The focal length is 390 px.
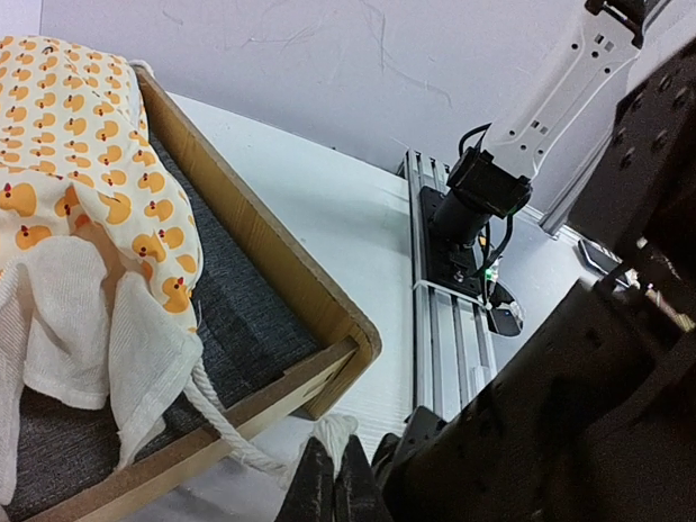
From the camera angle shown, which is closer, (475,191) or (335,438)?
(335,438)

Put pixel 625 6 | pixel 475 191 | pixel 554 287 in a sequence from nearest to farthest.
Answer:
pixel 625 6, pixel 475 191, pixel 554 287

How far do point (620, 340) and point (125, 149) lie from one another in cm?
24.9

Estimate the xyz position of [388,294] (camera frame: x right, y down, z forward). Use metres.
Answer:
(0.042, 0.035, 0.399)

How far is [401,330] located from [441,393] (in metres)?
0.08

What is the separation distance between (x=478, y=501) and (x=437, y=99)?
22.30 inches

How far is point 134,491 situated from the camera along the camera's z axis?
118mm

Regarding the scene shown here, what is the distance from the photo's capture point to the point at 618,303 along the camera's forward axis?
82 mm

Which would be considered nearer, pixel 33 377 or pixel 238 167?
pixel 33 377

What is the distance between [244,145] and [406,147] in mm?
267

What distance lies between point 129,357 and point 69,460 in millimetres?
74

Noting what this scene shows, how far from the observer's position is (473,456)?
108 millimetres

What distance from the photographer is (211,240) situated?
247 millimetres

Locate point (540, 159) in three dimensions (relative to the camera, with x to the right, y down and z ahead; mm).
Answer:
(192, -100, 341)

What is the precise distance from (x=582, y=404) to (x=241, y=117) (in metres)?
0.57

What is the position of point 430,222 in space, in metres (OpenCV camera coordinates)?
(0.105, -0.049, 0.483)

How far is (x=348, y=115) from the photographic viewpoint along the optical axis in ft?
1.91

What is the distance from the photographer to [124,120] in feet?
0.68

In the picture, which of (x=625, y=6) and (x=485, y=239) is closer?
(x=625, y=6)

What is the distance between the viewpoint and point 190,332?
150mm

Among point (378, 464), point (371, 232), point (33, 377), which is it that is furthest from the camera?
point (371, 232)

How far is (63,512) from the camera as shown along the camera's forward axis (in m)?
0.10

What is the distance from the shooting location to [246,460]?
0.16 meters
